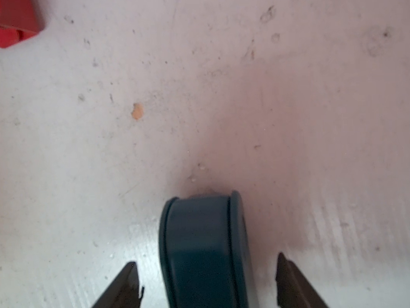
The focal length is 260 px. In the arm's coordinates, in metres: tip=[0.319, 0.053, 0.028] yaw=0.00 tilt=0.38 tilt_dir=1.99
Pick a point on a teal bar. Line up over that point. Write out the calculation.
Teal bar: pixel (203, 237)
Where the gripper would land: (217, 276)
Offset right in the picture ≈ -0.002 m
Offset up in the picture ≈ 0.020 m
Picture right, in the arm's axes = (cos(yaw), sin(yaw)) = (cos(0.00), sin(0.00)) = (1.000, 0.000)
Picture up, in the arm's axes = (-sin(yaw), cos(yaw)) = (0.000, 1.000)
Move = offset right × picture right + offset up × picture up = -0.002 × (1.000, 0.000) + 0.020 × (0.000, 1.000) = (-0.002, 0.020) m
Goal = tip + move = (0.319, 0.053) + (-0.002, 0.020) = (0.317, 0.073) m
Distance to move = √((-0.002)² + 0.020²) = 0.02010 m
Lined up to begin with (within 0.02 m)? 0.02010 ≥ 0.02, so no
